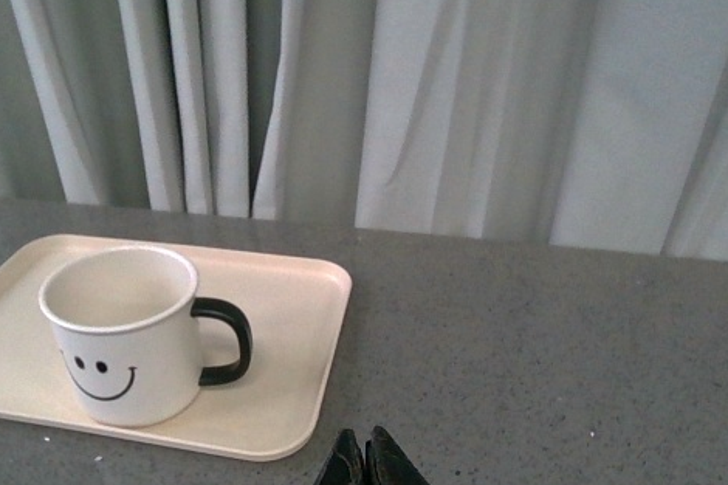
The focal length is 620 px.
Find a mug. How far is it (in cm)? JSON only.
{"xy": [121, 307], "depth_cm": 42.2}
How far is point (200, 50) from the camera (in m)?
0.55
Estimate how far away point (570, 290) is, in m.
0.53
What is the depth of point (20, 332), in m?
0.48
